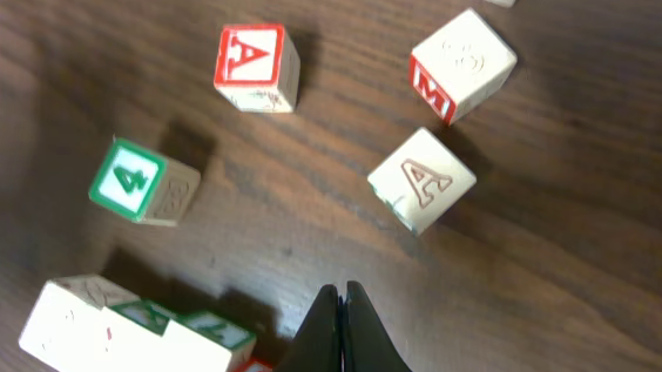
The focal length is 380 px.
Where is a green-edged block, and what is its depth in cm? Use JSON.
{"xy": [133, 167], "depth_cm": 16.6}
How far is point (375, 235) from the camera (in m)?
0.172
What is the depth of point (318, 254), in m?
0.175
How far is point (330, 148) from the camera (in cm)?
18.4
